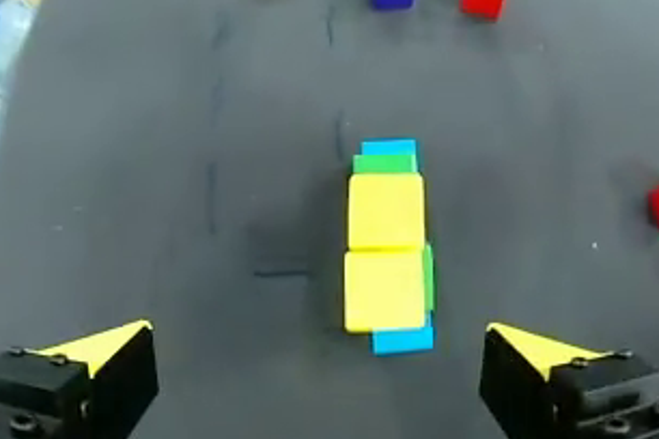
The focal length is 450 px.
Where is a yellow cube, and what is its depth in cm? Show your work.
Location: (384, 282)
Edges: (383, 253), (386, 331)
Size in pixels = √((386 − 383)² + (331 − 253)²) = 78 px
True size ≈ 3.0 cm
Depth = focal length × true size ÷ size in pixels = 450 × 3.0 ÷ 78 = 17.3 cm
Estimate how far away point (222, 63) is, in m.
0.326
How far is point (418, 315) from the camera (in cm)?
16.4
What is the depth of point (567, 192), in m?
0.259
